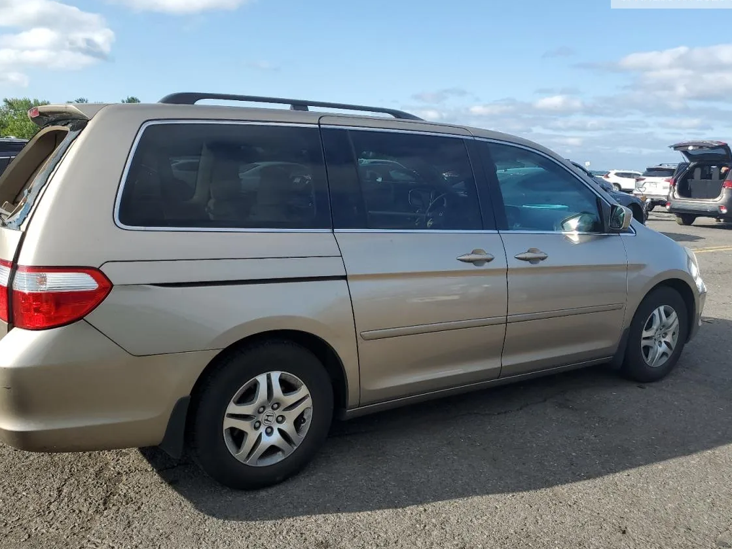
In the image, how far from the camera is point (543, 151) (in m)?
4.60

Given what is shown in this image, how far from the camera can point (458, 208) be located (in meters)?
4.01

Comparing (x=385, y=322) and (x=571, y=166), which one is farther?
(x=571, y=166)

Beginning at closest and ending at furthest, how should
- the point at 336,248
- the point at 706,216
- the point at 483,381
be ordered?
the point at 336,248, the point at 483,381, the point at 706,216

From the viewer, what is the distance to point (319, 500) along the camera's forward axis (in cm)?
321

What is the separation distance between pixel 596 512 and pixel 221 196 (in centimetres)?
228

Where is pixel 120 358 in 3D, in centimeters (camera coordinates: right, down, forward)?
(-102, 35, 280)

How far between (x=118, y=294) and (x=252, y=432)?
3.02 ft

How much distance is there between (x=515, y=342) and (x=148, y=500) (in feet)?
7.43

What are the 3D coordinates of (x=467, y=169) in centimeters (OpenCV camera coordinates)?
(60, -63, 413)

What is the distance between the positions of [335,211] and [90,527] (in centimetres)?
185

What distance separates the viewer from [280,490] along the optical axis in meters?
3.30

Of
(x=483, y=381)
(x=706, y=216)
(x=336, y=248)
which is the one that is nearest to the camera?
(x=336, y=248)

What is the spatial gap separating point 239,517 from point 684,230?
17500mm

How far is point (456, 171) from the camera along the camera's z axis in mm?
4099

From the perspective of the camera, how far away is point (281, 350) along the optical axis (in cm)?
322

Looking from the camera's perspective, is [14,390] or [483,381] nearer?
[14,390]

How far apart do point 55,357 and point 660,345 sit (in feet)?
13.6

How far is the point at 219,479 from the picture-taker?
3175 millimetres

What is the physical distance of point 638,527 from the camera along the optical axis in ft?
10.1

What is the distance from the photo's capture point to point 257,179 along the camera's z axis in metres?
3.31

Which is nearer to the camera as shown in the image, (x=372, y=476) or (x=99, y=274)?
(x=99, y=274)

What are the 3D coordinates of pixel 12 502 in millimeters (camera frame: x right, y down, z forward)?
(-1617, 1046, 3065)
